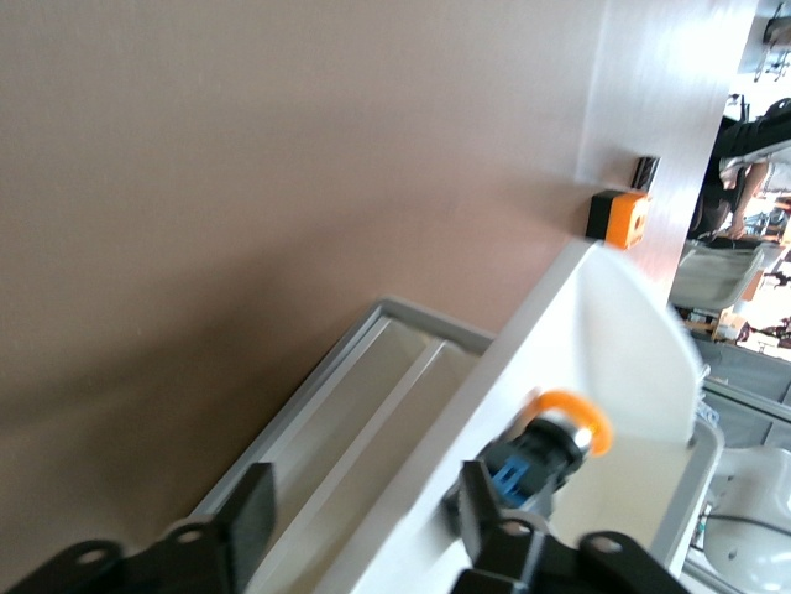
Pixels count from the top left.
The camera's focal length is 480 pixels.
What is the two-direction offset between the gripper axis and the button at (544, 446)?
88 mm to the right / 23 mm down
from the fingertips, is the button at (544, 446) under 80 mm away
no
